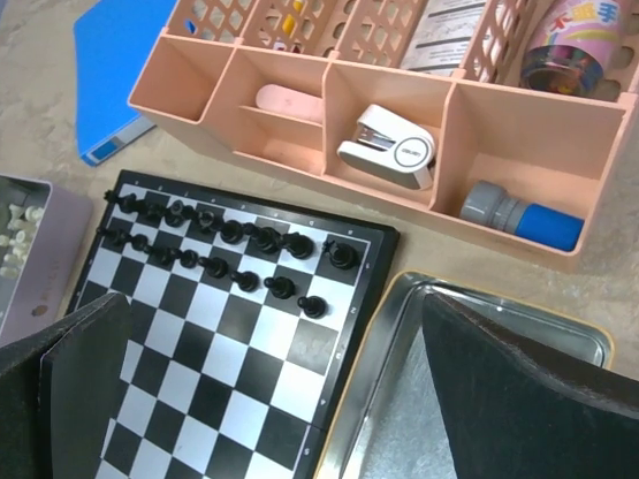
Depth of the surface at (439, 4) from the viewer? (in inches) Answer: 14.9 inches
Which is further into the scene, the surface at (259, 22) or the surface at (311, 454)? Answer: the surface at (259, 22)
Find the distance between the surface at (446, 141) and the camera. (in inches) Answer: 11.3 inches
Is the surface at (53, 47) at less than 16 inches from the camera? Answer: no
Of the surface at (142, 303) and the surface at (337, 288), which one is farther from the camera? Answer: the surface at (142, 303)
